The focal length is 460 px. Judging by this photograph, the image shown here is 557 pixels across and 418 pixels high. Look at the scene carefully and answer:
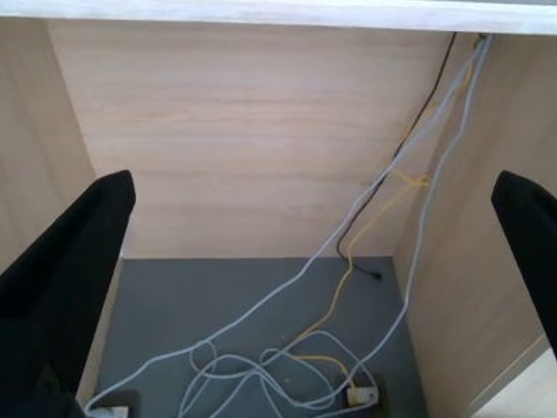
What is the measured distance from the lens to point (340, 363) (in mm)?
1168

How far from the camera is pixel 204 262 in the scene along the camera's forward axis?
4.333 ft

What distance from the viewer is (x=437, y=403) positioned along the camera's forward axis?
1077mm

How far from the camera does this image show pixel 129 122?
98.1cm

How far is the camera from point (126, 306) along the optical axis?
48.46 inches

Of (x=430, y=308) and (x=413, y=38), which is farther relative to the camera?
(x=430, y=308)

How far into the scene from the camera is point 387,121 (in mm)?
1005

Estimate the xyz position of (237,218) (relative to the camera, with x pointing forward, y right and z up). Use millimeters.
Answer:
(1215, -102, -30)

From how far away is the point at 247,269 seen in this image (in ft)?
4.307

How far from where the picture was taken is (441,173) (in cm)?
103.4

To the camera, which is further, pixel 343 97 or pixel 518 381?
pixel 343 97

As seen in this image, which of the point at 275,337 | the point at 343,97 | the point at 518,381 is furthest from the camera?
the point at 275,337

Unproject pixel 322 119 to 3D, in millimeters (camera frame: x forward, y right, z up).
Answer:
(996, 93, 182)

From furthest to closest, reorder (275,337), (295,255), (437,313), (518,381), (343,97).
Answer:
(295,255)
(275,337)
(437,313)
(343,97)
(518,381)

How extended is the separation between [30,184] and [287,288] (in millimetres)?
711

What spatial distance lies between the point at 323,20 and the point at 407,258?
103.2 centimetres

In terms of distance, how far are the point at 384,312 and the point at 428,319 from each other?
0.529 feet

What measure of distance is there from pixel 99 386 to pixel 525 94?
106.1cm

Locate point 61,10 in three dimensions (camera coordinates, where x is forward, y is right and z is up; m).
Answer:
(0.281, -0.126, 0.116)

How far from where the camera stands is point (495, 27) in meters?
0.300

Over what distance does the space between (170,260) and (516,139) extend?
0.916 metres

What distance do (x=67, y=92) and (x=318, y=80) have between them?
48.2cm

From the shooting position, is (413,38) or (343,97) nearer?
(413,38)
